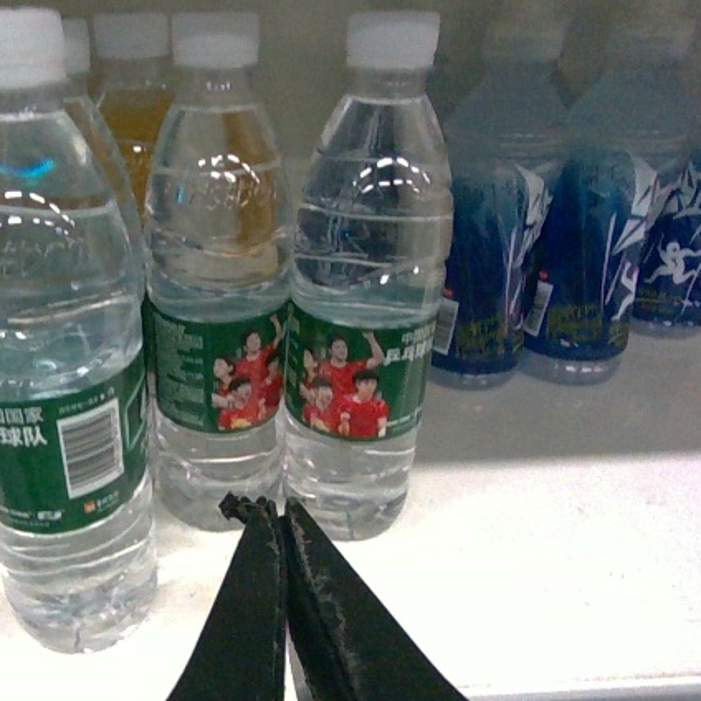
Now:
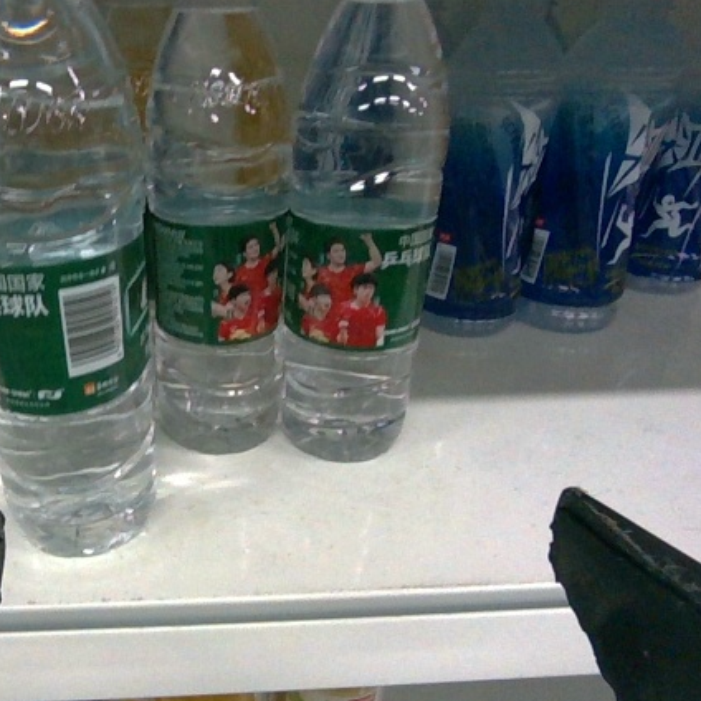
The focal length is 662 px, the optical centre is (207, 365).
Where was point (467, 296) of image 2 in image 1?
[469, 352]
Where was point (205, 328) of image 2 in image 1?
[206, 417]
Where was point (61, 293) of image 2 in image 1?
[60, 423]
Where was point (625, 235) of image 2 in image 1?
[630, 291]
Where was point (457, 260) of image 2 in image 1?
[459, 316]
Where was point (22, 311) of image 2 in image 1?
[20, 441]
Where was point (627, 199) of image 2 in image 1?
[631, 257]
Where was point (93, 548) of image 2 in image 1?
[94, 646]
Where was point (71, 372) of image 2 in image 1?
[71, 494]
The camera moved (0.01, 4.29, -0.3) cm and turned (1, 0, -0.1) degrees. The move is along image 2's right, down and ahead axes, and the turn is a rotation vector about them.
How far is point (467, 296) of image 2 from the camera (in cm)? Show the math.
Same point in image 1: (469, 352)
Lens distortion: small
Without the rotation = (469, 352) rotated by (-1, 0, 0.1) degrees = (469, 364)
Disparity in y = 364 - 296 = 68 px
Pixels from centre = 364 - 365 = -1 px
Depth = (focal length * move down - pixels from centre * move ahead) / disparity = (662 * 4.29 - (-1) * (-0.3)) / 68 = (2839.98 - 0.3) / 68 = 2839.68 / 68 = 41.8 cm
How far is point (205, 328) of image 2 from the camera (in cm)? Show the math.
Same point in image 1: (206, 417)
Lens distortion: small
Without the rotation = (206, 417) rotated by (-1, 0, 0.1) degrees = (206, 429)
Disparity in y = 429 - 328 = 101 px
Pixels from centre = 429 - 365 = 64 px
Depth = (focal length * move down - pixels from centre * move ahead) / disparity = (662 * 4.29 - 64 * (-0.3)) / 101 = (2839.98 - (-19.2)) / 101 = 2859.18 / 101 = 28.3 cm
